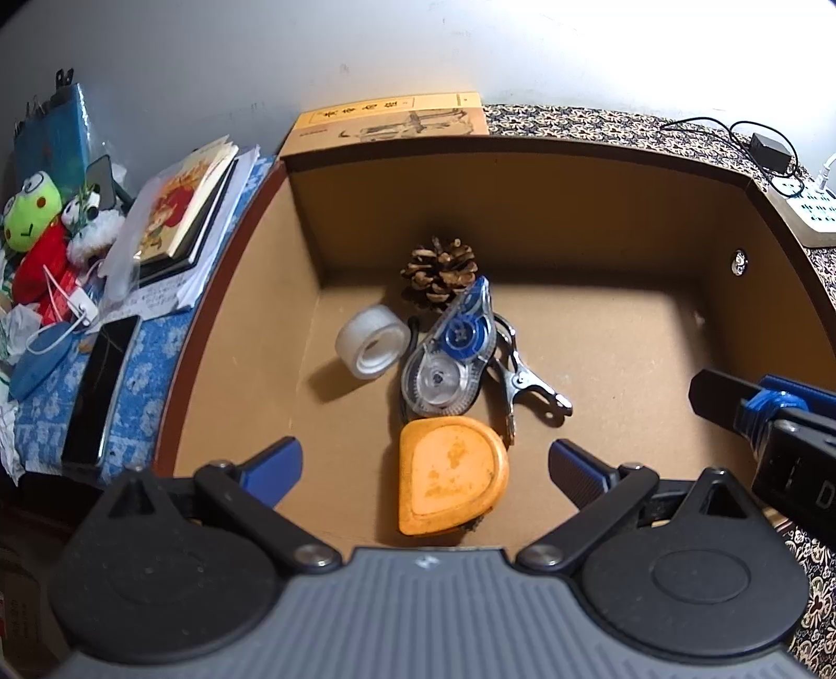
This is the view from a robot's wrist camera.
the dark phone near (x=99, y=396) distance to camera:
26.9 centimetres.
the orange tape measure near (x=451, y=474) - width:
5.6 centimetres.
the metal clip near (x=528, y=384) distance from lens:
21.9 centimetres.
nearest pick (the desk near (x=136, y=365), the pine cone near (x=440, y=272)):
The pine cone.
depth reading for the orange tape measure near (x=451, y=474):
18.7 centimetres.
